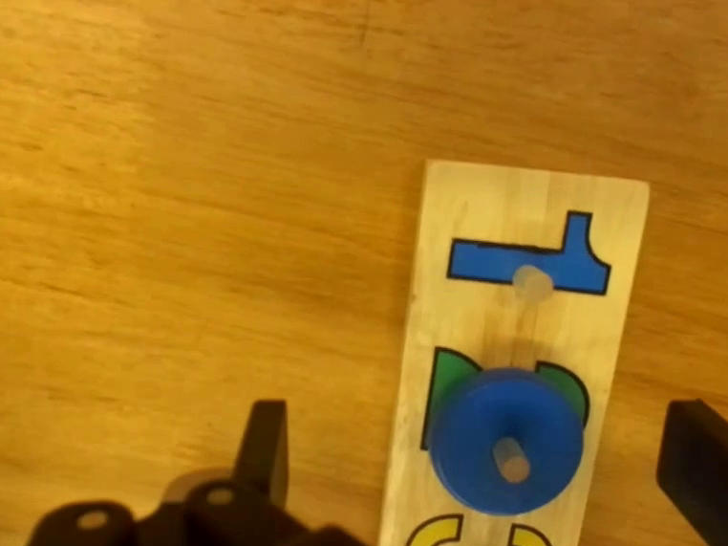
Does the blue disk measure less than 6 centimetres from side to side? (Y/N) Y
